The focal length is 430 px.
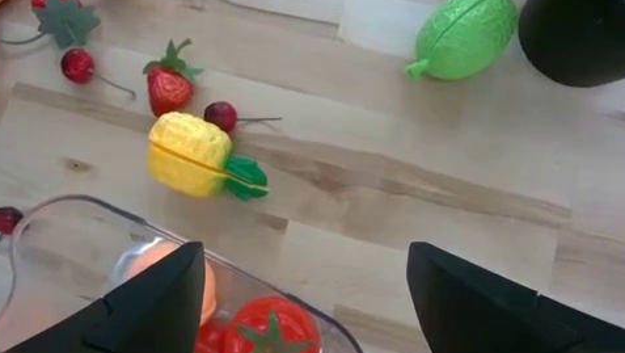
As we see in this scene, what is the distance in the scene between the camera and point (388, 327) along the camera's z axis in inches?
10.82

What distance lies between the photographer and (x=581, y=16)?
0.240 m

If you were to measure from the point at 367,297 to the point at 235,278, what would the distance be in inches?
3.43

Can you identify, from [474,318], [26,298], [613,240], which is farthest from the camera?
[613,240]

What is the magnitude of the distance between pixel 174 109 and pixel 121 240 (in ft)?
0.316

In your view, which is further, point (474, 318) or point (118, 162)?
point (118, 162)

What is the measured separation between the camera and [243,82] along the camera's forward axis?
30.2 centimetres

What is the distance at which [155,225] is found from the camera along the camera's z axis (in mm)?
281

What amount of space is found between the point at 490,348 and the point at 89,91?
30.7 cm

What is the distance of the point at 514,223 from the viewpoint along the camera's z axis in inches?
11.40

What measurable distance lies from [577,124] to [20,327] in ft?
1.313

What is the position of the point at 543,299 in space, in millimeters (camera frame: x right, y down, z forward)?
(40, 22, 78)

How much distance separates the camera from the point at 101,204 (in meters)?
0.282

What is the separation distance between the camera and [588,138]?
0.991 feet

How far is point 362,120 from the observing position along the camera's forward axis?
30.0 cm

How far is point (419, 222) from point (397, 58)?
0.116 meters

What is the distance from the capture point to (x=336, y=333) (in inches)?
10.74

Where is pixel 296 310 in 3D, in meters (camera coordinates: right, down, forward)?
(-0.009, 0.075, 0.237)

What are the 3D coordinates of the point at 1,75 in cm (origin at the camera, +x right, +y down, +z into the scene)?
(-23.1, -7.5, 29.7)

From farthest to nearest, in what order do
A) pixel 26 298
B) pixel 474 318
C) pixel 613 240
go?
1. pixel 613 240
2. pixel 26 298
3. pixel 474 318

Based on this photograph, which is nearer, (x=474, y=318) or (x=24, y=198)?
(x=474, y=318)

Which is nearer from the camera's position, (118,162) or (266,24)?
(118,162)
